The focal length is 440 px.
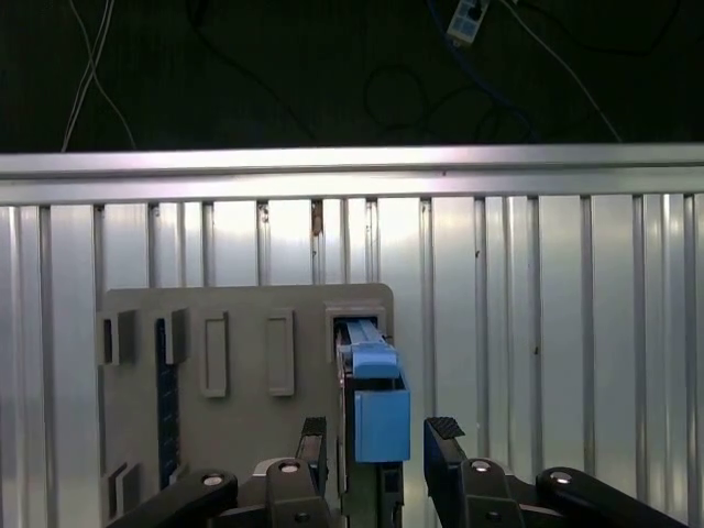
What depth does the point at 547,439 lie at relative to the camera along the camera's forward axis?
32.2 cm

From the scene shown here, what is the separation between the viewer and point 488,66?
1.156m

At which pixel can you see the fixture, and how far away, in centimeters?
[243,364], 30.8 centimeters

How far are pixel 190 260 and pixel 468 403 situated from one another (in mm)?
229

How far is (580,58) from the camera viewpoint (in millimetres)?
1164

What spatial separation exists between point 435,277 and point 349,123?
0.922 meters

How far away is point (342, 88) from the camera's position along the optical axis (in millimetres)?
1150

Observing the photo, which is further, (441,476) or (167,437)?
(167,437)

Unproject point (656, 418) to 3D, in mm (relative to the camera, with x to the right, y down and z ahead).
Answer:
(230, 112, 323)

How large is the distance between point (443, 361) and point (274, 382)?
12.3 cm

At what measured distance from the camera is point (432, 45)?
115.0 cm

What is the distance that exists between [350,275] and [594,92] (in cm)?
117.9

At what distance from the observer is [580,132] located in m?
1.171

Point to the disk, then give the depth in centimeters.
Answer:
[375,402], 16.0 centimeters

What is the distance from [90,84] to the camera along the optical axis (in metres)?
1.144

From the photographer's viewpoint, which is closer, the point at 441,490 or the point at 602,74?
the point at 441,490

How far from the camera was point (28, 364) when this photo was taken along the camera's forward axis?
1.034 ft

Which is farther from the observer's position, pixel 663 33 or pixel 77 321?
pixel 663 33

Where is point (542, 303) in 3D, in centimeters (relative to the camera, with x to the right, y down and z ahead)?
(14.3, 2.5, 32.2)
